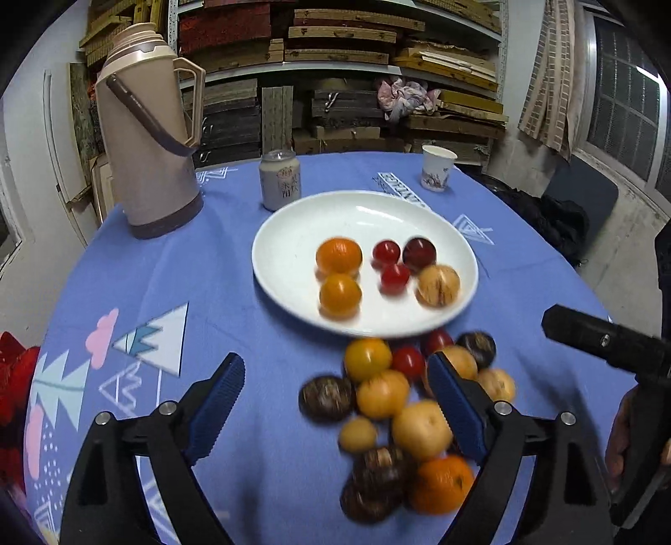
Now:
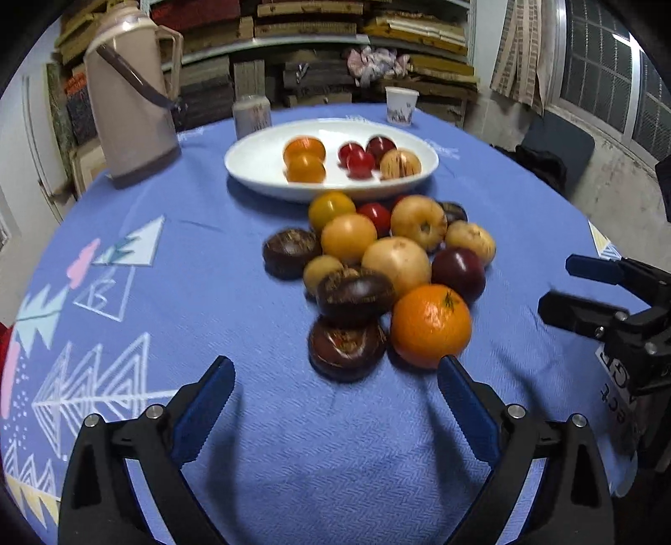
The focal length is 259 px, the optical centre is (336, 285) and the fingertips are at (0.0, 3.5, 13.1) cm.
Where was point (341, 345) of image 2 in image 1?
[369, 507]
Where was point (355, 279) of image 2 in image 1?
[388, 467]
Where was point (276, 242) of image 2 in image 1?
[313, 395]
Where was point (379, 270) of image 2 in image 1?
[407, 443]
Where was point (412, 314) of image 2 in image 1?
[429, 478]
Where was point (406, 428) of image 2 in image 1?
out of view
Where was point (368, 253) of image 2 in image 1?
[399, 420]
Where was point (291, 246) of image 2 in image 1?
[327, 402]
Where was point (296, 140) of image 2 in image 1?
[330, 241]
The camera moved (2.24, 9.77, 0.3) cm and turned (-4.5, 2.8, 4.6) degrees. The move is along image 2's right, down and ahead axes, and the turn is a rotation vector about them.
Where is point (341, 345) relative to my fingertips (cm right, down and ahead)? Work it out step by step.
In image 1: (369, 507)
Lens distortion: too large to triangulate
Depth ≈ 12.6 cm
Right of the camera = (x - centre x) * depth / focal length = (341 - 336) * 12.6 / 259 = 0.2 cm
Down from the camera = (y - centre y) * depth / focal length = (345 - 285) * 12.6 / 259 = 2.9 cm
Offset = (right, down, depth) - fingertips = (0.2, 2.9, 12.6) - (0.0, 3.5, 13.1) = (0.2, -0.6, -0.5) cm
Between the fingers? yes
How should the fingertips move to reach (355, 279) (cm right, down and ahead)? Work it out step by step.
In image 1: (388, 467)
Lens distortion: too large to triangulate
Depth ≈ 13.0 cm
Right of the camera = (x - centre x) * depth / focal length = (355 - 336) * 13.0 / 259 = 1.0 cm
Down from the camera = (y - centre y) * depth / focal length = (279 - 285) * 13.0 / 259 = -0.3 cm
Offset = (right, down, depth) - fingertips = (1.0, -0.3, 13.0) - (0.0, 3.5, 13.1) = (1.0, -3.8, -0.1) cm
Between the fingers? no
